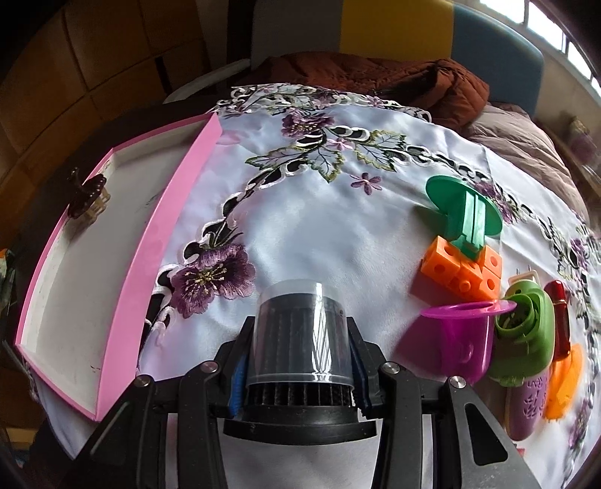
Prompt: Can you estimate how wide the black-and-grey cylinder actually is? Measure in cm.
Response: ~3.8 cm.

Prompt: I want to know how far the black-and-grey cylinder at <301, 333> is from the orange block at <441, 263>. Measure in cm.
Response: ~9.5 cm.

Prompt: The orange block at <441, 263> or the white embroidered cloth: which one is nearer the camera?
Response: The orange block.

